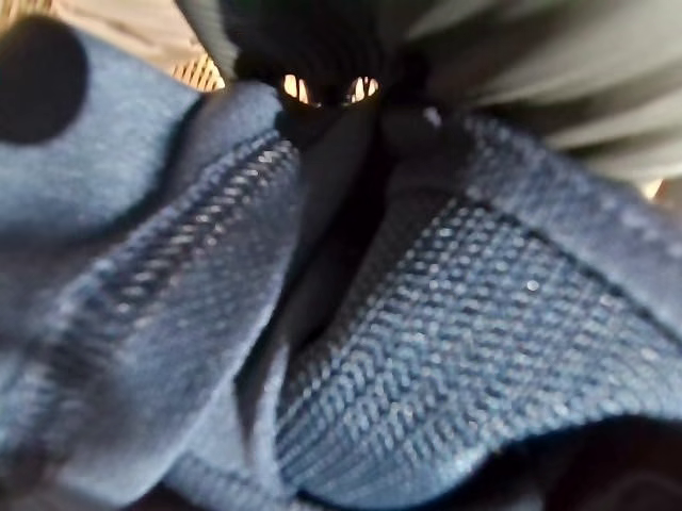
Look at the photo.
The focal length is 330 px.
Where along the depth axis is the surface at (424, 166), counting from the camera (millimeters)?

61

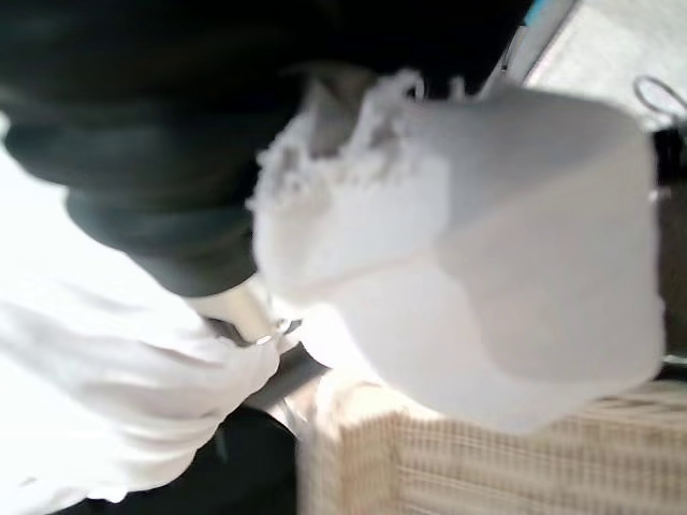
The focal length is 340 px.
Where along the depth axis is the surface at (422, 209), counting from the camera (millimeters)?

63

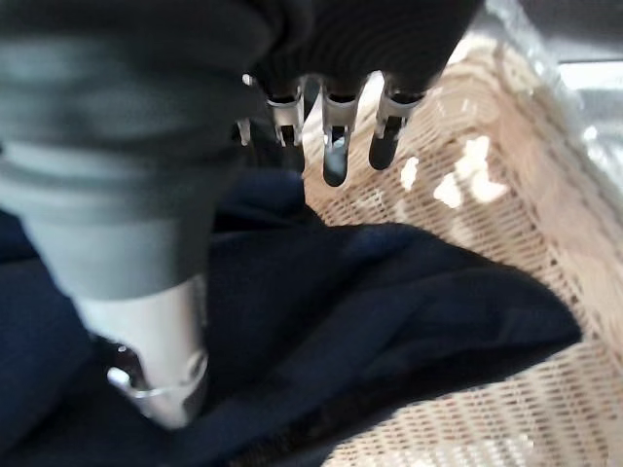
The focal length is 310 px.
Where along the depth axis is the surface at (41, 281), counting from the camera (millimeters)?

96

